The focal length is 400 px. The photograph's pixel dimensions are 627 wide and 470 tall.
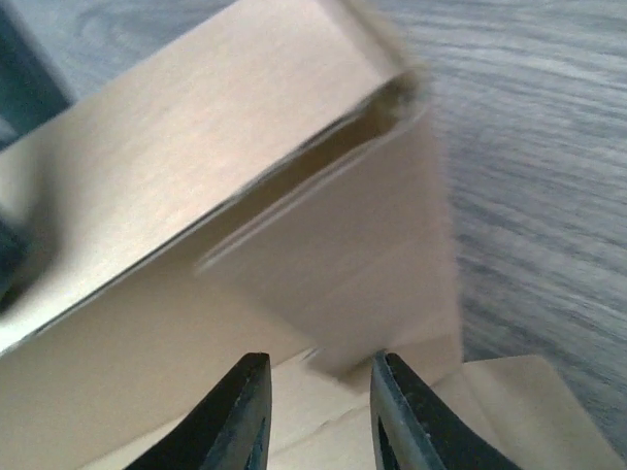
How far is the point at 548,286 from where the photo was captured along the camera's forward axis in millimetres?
149

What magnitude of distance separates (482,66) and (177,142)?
0.627 ft

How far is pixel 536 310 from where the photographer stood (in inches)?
5.80

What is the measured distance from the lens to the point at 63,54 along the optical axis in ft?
1.140

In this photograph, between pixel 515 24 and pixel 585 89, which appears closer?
pixel 585 89

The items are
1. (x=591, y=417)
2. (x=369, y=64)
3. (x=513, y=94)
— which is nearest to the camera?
(x=369, y=64)

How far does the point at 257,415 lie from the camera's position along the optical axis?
8.6 cm

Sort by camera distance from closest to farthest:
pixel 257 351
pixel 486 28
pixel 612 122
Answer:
1. pixel 257 351
2. pixel 612 122
3. pixel 486 28

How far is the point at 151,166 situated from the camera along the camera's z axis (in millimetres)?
54

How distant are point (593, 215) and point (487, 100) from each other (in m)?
0.072

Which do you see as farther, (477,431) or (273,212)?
(477,431)

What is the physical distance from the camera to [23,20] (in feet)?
1.323

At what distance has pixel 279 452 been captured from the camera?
0.516ft

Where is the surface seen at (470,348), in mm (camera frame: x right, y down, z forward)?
(59, 43, 150)

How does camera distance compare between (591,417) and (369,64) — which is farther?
(591,417)

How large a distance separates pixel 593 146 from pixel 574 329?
7.7cm

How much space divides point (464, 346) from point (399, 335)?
0.202 ft

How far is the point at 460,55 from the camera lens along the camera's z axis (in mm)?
205

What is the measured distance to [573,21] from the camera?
19.1 cm

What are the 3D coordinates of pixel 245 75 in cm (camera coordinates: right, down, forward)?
(-0.9, -2.1, 5.3)

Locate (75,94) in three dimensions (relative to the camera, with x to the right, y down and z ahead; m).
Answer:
(-0.188, -0.111, 0.314)

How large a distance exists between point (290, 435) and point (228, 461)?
96 mm

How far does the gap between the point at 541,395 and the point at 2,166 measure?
161 millimetres
